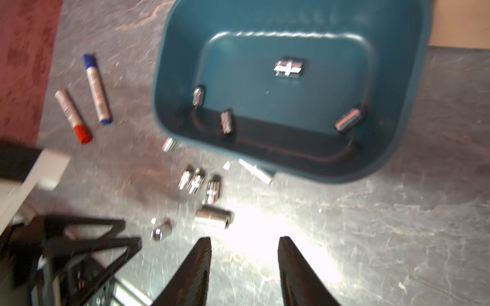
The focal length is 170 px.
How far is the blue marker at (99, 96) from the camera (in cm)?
34.0
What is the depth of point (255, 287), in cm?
22.2
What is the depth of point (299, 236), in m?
0.205
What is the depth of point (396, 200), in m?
0.174
